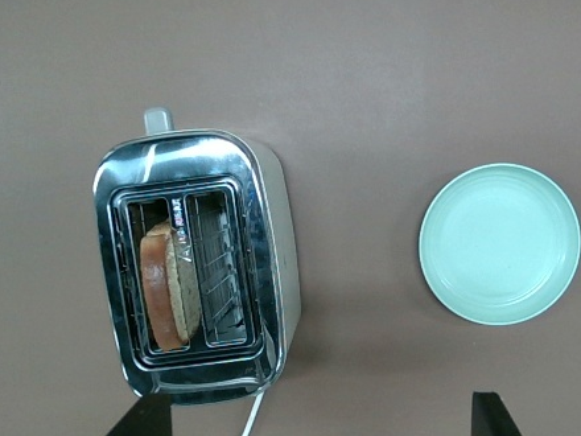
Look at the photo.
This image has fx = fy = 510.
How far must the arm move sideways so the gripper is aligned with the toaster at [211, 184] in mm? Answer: left: 116 millimetres
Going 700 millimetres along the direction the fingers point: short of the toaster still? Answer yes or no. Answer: no
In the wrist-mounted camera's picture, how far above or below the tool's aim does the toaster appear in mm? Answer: up: 60 millimetres
